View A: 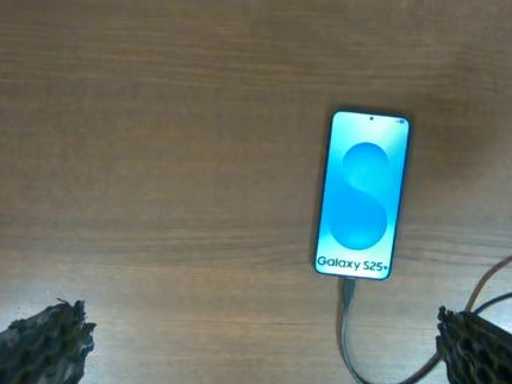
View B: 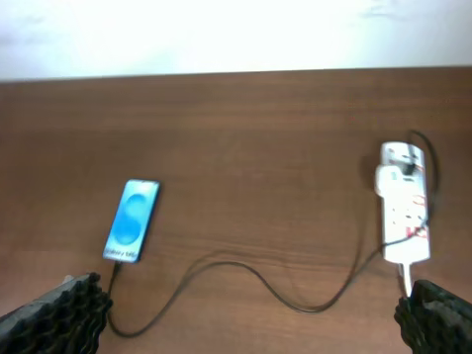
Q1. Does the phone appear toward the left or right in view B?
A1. Left.

